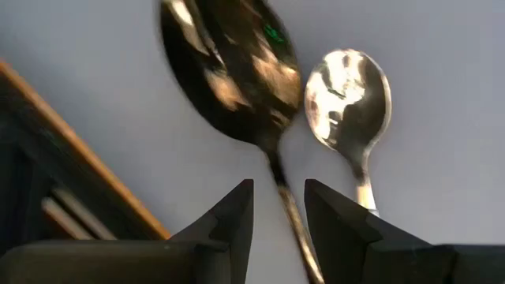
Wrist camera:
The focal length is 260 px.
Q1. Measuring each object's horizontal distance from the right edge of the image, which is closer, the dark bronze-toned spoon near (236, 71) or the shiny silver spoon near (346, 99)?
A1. The shiny silver spoon

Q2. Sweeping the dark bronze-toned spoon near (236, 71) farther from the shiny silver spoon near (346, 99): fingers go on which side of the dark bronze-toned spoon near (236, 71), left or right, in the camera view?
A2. Right

